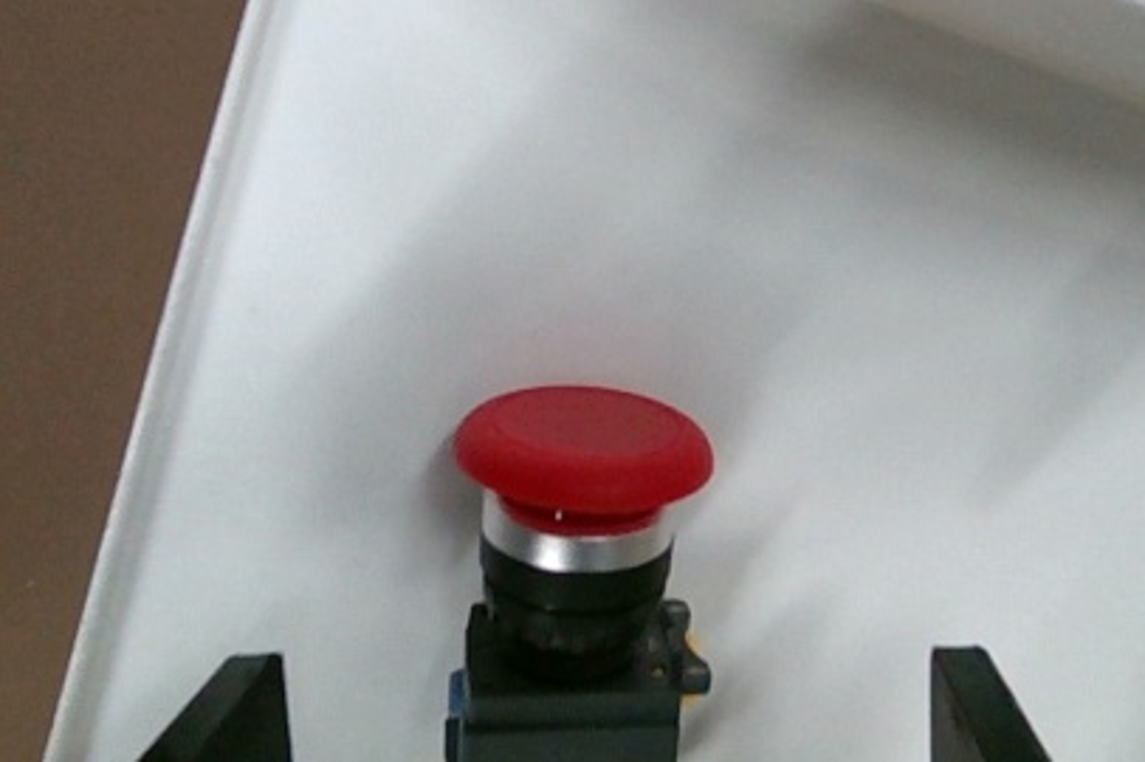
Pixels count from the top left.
the red cap at pixel (582,458) measured length: 37 mm
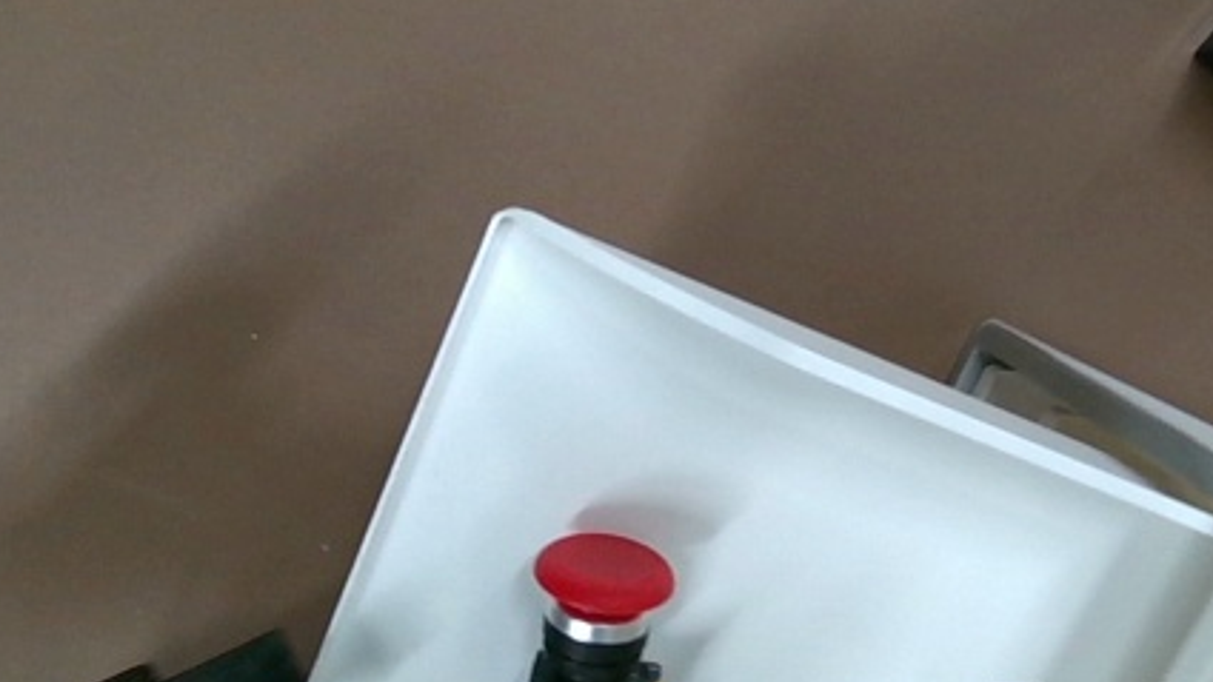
the red-capped button at pixel (606,577) measured length: 37 mm
